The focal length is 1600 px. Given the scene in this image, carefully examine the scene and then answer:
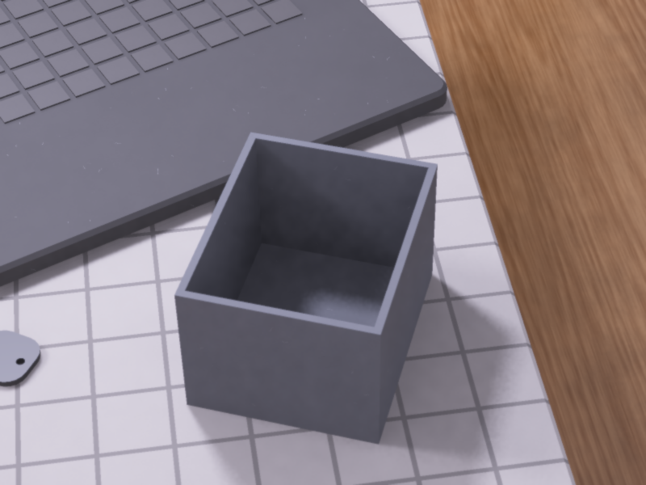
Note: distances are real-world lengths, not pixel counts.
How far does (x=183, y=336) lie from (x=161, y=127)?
0.17 meters

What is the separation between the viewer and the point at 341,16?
83.7 centimetres

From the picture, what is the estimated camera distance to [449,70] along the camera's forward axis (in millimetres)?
1858

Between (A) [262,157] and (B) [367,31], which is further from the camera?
(B) [367,31]

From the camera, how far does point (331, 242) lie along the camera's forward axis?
0.72 m

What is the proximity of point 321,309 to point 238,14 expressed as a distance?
20.9 centimetres

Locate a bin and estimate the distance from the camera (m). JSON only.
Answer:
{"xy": [312, 263], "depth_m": 0.720}

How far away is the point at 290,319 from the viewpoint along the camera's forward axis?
61.1 centimetres

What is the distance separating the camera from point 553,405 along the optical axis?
149.7 centimetres

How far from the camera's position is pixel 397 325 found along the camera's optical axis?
0.64 m

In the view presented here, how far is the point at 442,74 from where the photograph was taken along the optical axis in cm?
82.2

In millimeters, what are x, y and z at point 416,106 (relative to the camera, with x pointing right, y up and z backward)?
(46, 67, -787)

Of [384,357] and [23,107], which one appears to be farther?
[23,107]

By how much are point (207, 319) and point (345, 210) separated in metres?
0.10

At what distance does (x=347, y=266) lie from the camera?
28.26 inches

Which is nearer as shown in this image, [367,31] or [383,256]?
[383,256]

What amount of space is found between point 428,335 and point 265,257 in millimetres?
85

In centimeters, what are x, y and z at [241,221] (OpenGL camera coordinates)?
(-3.5, 0.9, -68.8)
